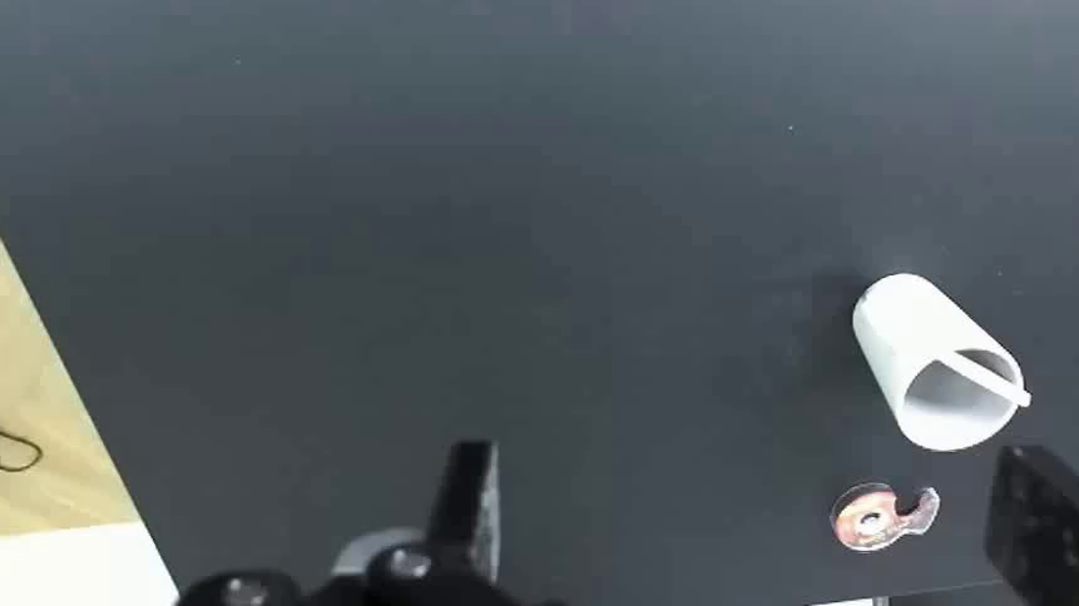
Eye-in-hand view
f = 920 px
- Length of the white cylindrical mug at (914,326)?
- 13.9 cm
- How much jaw opening does the white cylindrical mug at (914,326) require?
- 7.8 cm
